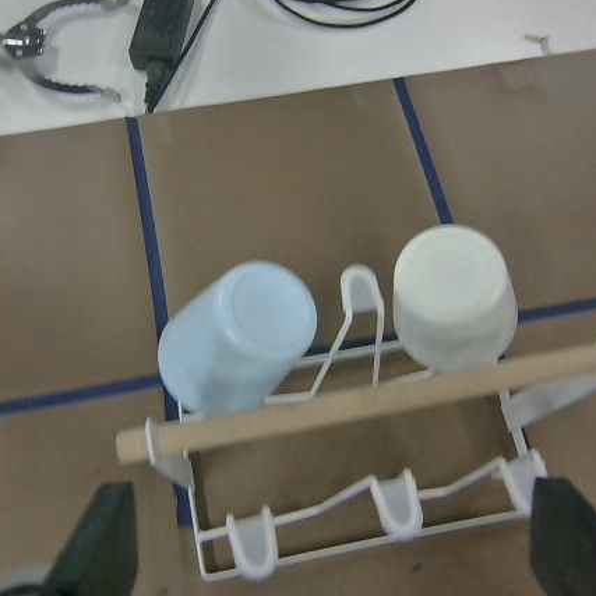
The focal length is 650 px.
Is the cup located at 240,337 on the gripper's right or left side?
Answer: left
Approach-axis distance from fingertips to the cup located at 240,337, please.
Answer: 6.3 in
